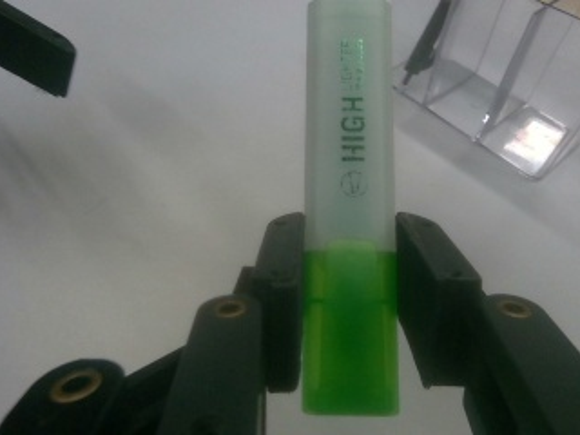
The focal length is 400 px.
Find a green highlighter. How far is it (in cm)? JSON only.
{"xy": [350, 341], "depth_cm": 7.7}
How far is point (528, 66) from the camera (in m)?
0.189
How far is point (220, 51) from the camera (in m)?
0.292
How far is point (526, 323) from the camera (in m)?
0.064
